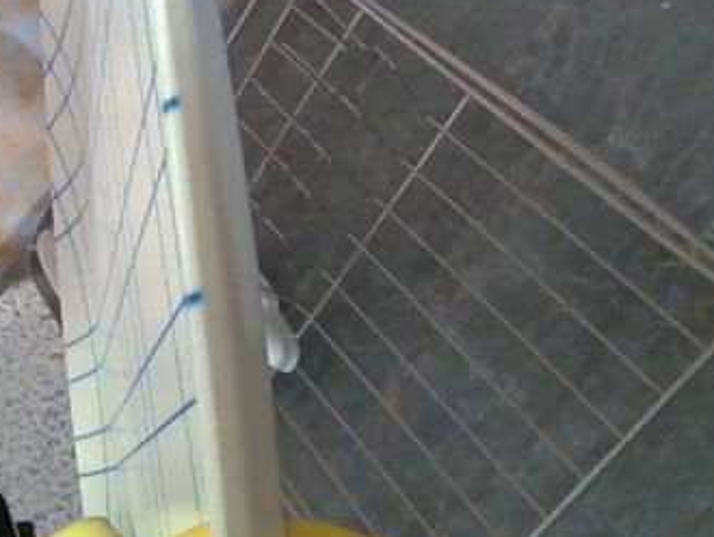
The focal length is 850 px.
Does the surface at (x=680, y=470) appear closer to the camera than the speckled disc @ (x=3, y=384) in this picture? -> yes
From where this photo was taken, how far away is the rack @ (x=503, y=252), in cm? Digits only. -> 51
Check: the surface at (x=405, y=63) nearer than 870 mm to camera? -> yes
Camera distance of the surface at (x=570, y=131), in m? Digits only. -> 0.49
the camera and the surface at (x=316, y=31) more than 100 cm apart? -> no
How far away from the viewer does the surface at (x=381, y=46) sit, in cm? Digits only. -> 58
